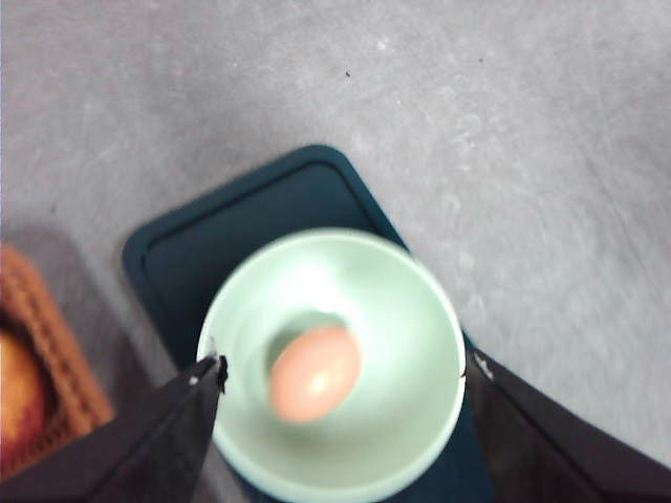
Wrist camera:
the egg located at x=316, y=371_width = 6.0 centimetres
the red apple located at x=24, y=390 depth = 22.7 centimetres
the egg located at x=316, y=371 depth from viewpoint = 27.9 centimetres
